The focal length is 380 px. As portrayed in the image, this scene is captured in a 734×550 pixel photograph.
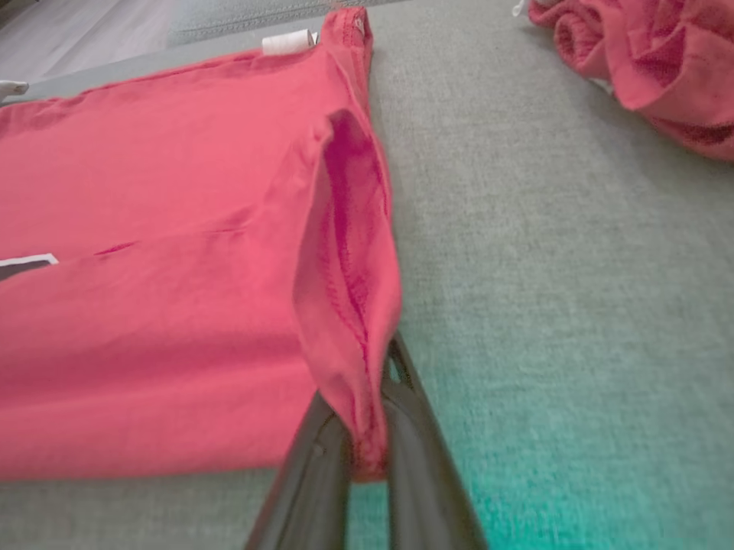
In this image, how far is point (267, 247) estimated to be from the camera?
0.412ft

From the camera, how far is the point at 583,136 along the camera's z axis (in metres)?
0.152

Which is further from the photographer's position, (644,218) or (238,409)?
(644,218)

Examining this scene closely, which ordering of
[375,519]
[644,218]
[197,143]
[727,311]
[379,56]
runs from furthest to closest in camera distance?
[379,56] → [197,143] → [644,218] → [727,311] → [375,519]

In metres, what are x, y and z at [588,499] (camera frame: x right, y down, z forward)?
(0.052, 0.053, 0.083)

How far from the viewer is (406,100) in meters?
0.182

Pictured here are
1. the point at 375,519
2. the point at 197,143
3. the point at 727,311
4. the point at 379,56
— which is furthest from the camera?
the point at 379,56

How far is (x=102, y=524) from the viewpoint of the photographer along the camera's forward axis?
9.1cm

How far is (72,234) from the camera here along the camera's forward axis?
0.499 feet

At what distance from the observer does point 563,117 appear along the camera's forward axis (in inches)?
6.31

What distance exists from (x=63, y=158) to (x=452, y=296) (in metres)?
0.198

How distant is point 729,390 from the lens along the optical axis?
0.092m

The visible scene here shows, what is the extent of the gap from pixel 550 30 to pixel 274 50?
5.87 inches

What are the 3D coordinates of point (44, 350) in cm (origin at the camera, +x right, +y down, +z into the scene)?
(-10.2, 2.4, 11.5)

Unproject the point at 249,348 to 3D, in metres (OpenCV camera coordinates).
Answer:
(-0.034, 0.022, 0.108)

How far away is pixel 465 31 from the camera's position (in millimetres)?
223

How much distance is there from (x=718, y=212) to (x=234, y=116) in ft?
0.651

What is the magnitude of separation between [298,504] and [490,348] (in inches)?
2.72

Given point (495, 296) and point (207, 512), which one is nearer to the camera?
point (207, 512)

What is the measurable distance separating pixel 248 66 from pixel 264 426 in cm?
19.7

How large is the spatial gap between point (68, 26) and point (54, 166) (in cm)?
225.7

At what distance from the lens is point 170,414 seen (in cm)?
9.8

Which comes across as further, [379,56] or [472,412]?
[379,56]
